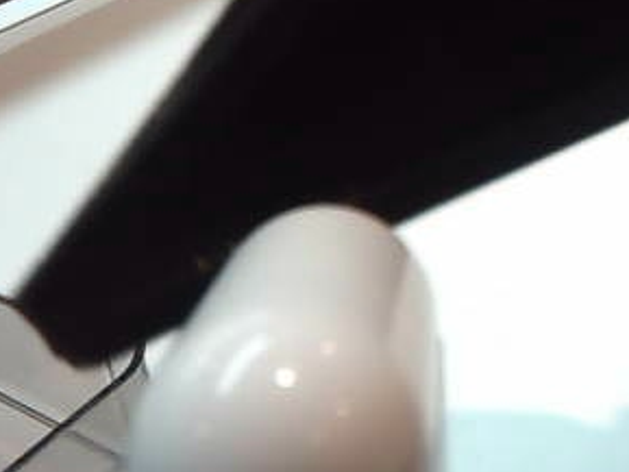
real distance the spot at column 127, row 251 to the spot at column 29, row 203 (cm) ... 44.2
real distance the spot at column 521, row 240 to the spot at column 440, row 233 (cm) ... 3.8
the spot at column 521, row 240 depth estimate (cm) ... 43.4
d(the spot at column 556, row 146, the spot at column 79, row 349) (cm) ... 5.5
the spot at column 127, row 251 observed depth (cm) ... 10.3
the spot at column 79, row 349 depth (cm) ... 10.5
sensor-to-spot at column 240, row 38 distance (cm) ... 10.2
